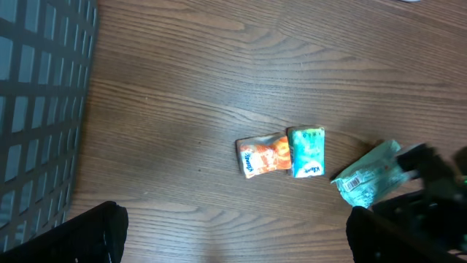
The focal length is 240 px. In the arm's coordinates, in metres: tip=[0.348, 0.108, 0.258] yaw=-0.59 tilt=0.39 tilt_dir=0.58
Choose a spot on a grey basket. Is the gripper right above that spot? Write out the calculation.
Grey basket: at (47, 26)
Going straight down, the gripper lands at: (206, 136)
Gap right in the image: about -0.130 m
Gap up in the image: about 0.106 m
Image right, in the arm's axes = (cos(yaw), sin(yaw)) = (cos(-0.59), sin(-0.59)) = (0.831, -0.556)
Image up, in the arm's axes = (-sin(yaw), cos(yaw)) = (0.556, 0.831)
Move = gap right * image right + gap up * image up = -0.130 * (0.831, -0.556) + 0.106 * (0.556, 0.831) = (-0.049, 0.160) m
Target = tip + move = (0.348, 0.108) + (-0.049, 0.160) = (0.299, 0.268) m
Distance to move = sqrt((-0.049)^2 + 0.160^2) = 0.167 m
Lined up (within 0.02 m)? 0.167 >= 0.02, so no
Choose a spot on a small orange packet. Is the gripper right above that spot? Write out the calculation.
Small orange packet: at (263, 150)
Going straight down, the gripper lands at: (206, 136)
Gap right in the image: about 0.081 m
Gap up in the image: about -0.018 m
Image right, in the arm's axes = (cos(yaw), sin(yaw)) = (cos(-0.59), sin(-0.59)) = (0.831, -0.556)
Image up, in the arm's axes = (-sin(yaw), cos(yaw)) = (0.556, 0.831)
Move = gap right * image right + gap up * image up = 0.081 * (0.831, -0.556) + (-0.018) * (0.556, 0.831) = (0.057, -0.060) m
Target = tip + move = (0.348, 0.108) + (0.057, -0.060) = (0.405, 0.048) m
Distance to move = sqrt(0.057^2 + (-0.060)^2) = 0.083 m
Lined up (within 0.02 m)? 0.083 >= 0.02, so no
